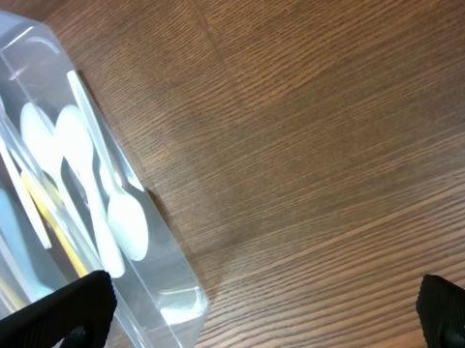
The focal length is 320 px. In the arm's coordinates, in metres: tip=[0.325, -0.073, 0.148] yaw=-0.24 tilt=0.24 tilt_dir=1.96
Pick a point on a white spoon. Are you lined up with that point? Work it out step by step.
White spoon: at (73, 139)
Going straight down, the gripper lands at: (295, 170)
Offset right in the image ~ -0.195 m
Offset up in the image ~ 0.018 m
Image right, in the arm's axes = (cos(yaw), sin(yaw)) = (cos(-0.24), sin(-0.24)) = (0.971, -0.238)
Image up, in the arm's axes = (-sin(yaw), cos(yaw)) = (0.238, 0.971)
Move = offset right * image right + offset up * image up = -0.195 * (0.971, -0.238) + 0.018 * (0.238, 0.971) = (-0.185, 0.064) m
New position = tip + move = (0.325, -0.073) + (-0.185, 0.064) = (0.140, -0.009) m
Distance to move = sqrt((-0.185)**2 + 0.064**2) = 0.196 m
Lined up (within 0.02 m)? 0.196 >= 0.02, so no
